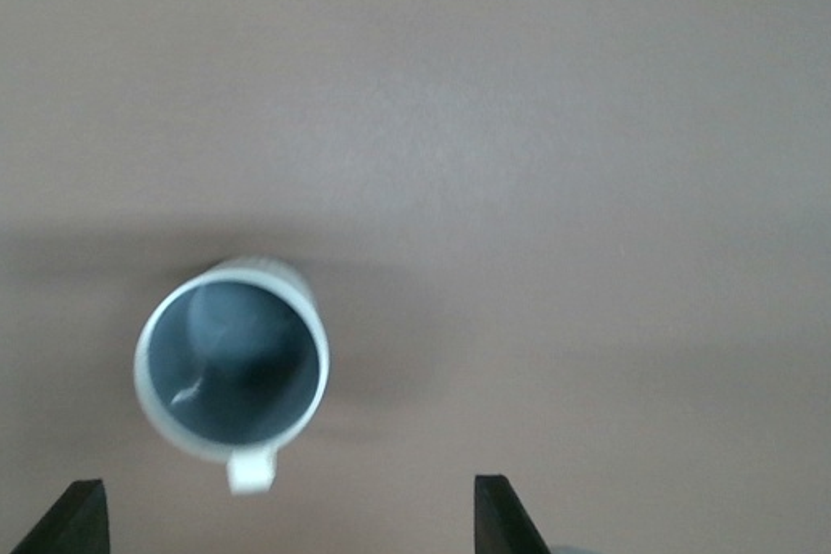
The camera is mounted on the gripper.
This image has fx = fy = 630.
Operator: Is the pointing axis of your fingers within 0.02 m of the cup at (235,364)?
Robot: no
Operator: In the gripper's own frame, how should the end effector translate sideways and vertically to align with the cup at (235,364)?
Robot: left by 1.7 in / down by 0.9 in
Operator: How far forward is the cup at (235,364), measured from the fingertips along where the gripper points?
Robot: around 7.7 in
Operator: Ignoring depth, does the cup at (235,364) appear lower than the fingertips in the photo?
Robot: no
